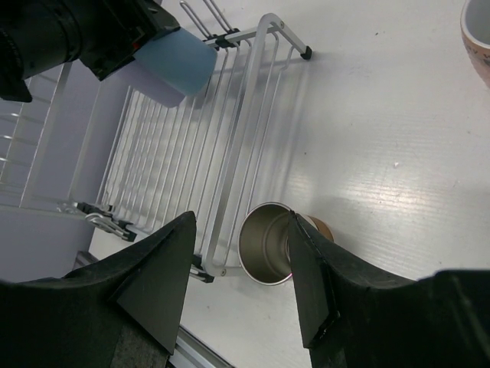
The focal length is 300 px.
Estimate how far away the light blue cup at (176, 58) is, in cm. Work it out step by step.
True size ≈ 7.0 cm
Edges: (163, 80), (192, 35)
Size in pixels = √((192 − 163)² + (80 − 35)²) = 54 px
Distance from the camera = focal length × true size / size in pixels = 300 × 7.0 / 54 = 38.9 cm
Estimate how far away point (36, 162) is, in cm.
39.7
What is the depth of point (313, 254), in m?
0.091
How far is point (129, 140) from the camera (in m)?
0.668
